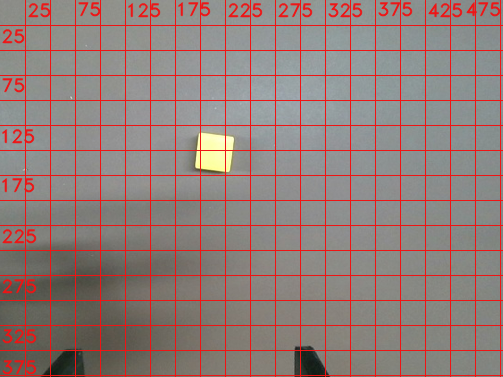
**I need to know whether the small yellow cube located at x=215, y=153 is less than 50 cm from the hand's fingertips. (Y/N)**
Y

